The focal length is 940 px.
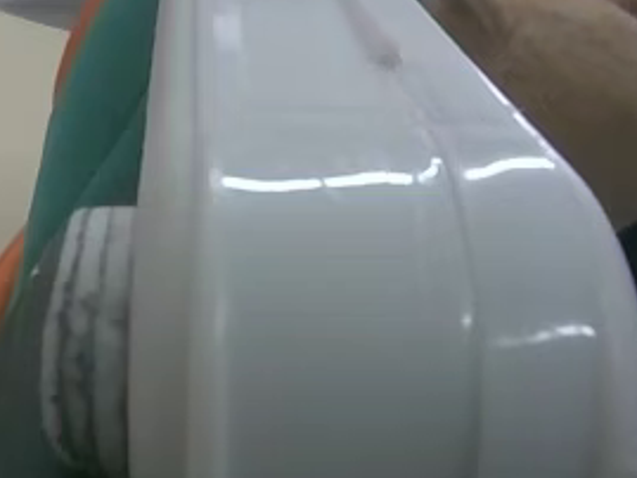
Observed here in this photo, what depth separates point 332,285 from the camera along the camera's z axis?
0.063 m

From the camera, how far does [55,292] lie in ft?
0.221

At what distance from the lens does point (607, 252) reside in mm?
70

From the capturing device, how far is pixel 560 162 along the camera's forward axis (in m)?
0.072

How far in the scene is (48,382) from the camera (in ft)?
0.211
